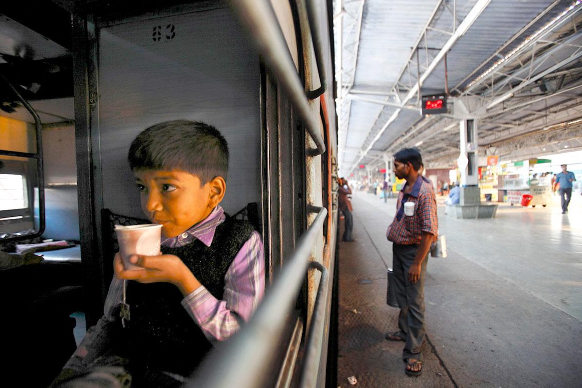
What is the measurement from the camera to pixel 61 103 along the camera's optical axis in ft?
11.3

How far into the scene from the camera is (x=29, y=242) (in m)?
3.40

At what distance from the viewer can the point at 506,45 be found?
24.4ft

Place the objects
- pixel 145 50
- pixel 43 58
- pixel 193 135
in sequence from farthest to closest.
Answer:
pixel 43 58, pixel 145 50, pixel 193 135

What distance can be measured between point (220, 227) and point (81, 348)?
0.85m

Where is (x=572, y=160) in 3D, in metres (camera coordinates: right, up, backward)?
(24.68, 2.95, -23.87)

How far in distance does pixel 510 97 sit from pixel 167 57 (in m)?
14.4

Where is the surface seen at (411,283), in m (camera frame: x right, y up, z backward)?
(1.07, -0.80, -2.41)

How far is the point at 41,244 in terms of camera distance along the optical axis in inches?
131

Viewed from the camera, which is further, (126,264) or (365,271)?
(365,271)

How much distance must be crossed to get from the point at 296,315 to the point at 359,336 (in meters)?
1.85

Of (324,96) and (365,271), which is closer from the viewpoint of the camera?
(324,96)

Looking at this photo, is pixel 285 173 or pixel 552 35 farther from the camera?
pixel 552 35

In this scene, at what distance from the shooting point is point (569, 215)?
33.8 feet

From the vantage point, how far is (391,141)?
23680 mm

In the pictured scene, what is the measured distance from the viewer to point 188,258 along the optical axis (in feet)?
3.79

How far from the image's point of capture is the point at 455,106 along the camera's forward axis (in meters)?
11.0

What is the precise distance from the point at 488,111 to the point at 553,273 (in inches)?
389

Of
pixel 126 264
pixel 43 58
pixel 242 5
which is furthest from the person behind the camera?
pixel 43 58

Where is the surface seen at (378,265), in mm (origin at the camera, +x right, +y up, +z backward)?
(1669, -1365, -5126)

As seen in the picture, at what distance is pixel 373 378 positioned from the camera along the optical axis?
2.25 metres

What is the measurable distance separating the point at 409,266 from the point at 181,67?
2.42 meters

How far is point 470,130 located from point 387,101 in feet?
12.0
